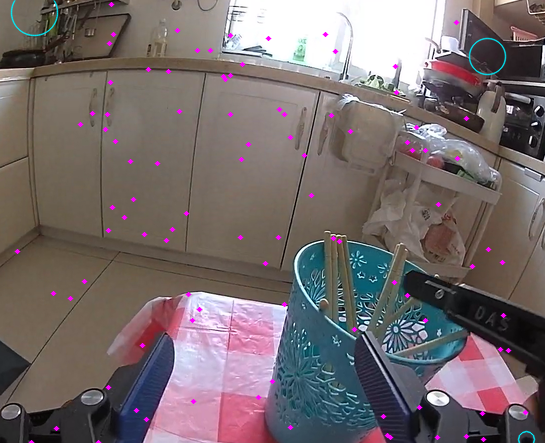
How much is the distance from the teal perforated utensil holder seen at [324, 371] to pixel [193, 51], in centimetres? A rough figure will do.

roughly 153 centimetres

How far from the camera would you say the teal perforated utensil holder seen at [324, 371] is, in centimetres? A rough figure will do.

roughly 16 centimetres

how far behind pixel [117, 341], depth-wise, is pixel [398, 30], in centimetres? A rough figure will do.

roughly 93 centimetres

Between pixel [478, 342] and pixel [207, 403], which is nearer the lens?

pixel [207, 403]

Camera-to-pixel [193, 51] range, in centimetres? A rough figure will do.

roughly 130 centimetres

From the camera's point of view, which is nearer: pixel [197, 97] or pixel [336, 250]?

pixel [336, 250]

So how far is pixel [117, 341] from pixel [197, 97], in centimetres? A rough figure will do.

roughly 79 centimetres

